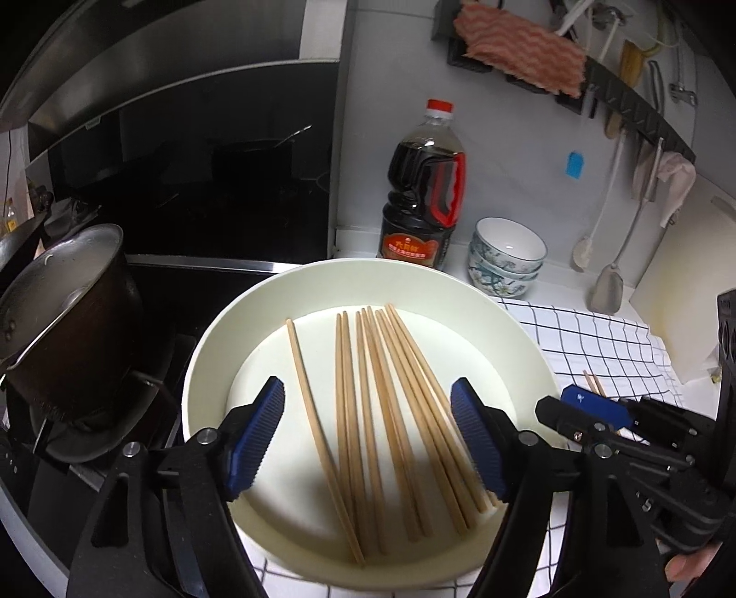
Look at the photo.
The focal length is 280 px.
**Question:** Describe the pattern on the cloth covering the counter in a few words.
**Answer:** dark grid lines on white

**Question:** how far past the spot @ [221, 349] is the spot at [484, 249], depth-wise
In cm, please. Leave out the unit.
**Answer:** 14.9

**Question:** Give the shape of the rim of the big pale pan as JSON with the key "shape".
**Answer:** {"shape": "round"}

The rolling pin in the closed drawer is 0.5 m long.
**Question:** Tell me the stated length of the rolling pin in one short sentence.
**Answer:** The rolling pin is 0.5 m long.

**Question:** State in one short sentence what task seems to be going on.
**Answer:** A gripper seems to be picking up or sorting chopsticks.

